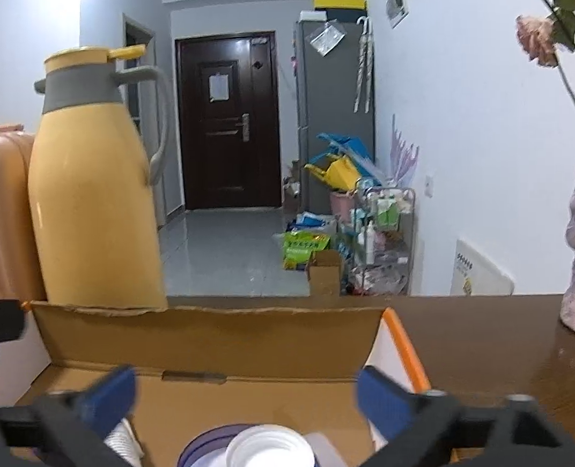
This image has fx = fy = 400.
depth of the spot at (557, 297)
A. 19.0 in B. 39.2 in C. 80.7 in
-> A.
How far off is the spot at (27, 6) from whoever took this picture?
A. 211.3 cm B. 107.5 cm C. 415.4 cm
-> A.
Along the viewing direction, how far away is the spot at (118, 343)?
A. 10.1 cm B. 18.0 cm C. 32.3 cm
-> C.
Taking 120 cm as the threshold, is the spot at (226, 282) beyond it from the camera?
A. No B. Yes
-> B.
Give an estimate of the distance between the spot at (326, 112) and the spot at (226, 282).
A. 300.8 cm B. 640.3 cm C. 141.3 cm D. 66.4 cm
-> C.
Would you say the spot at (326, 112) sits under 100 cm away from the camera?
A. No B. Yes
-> A.
